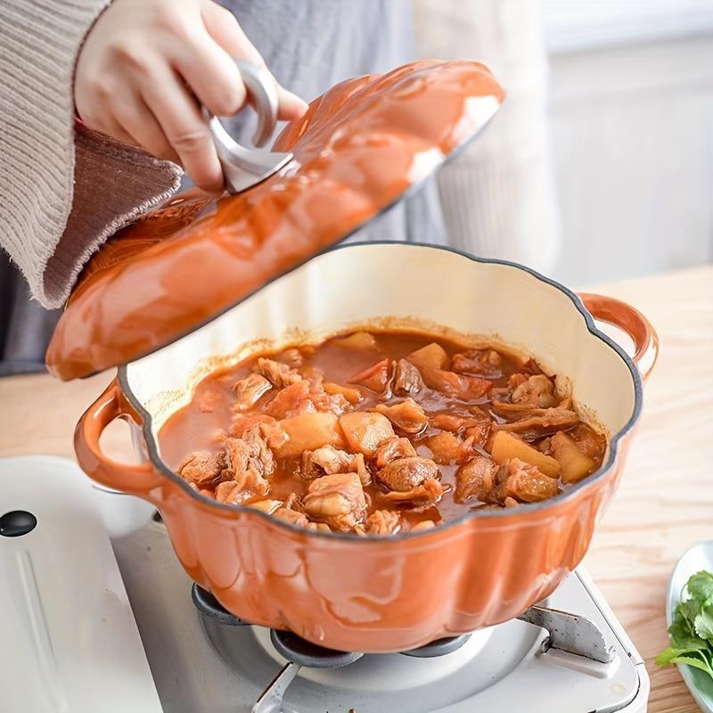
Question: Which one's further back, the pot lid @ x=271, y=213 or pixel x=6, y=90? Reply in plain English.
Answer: Of the pot lid @ x=271, y=213 and pixel x=6, y=90, the more remote from the camera is pixel x=6, y=90.

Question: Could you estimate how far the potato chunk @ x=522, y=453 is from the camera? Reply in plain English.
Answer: The potato chunk @ x=522, y=453 appears at a camera distance of 73.3cm.

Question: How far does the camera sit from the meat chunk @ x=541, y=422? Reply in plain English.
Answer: Looking through the camera, the meat chunk @ x=541, y=422 is about 75.9cm away.

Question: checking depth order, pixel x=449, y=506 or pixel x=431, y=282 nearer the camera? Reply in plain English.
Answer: In this photo, of pixel x=449, y=506 and pixel x=431, y=282, the one closer to the camera is pixel x=449, y=506.

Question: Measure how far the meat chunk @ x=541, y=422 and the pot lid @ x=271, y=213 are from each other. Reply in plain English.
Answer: Measured point to point, the meat chunk @ x=541, y=422 and the pot lid @ x=271, y=213 are 21.2cm apart.

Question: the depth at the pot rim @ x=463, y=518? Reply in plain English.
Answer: Relative to the camera, the pot rim @ x=463, y=518 sits at a depth of 62.0cm.

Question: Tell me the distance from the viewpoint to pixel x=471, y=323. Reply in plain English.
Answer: Relative to the camera, pixel x=471, y=323 sits at a depth of 84.3cm.

